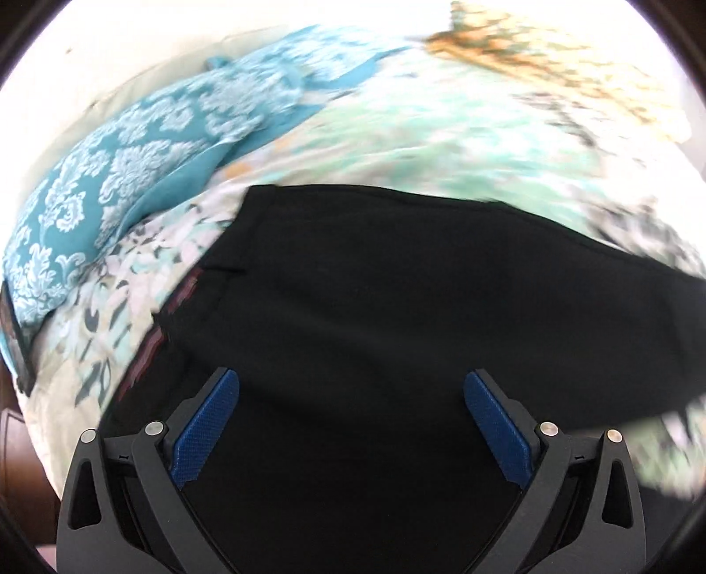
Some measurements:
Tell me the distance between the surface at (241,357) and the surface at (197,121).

Straight line: 39.8 cm.

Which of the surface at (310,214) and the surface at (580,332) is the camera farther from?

That's the surface at (310,214).

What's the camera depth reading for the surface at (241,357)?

About 14.0 cm.

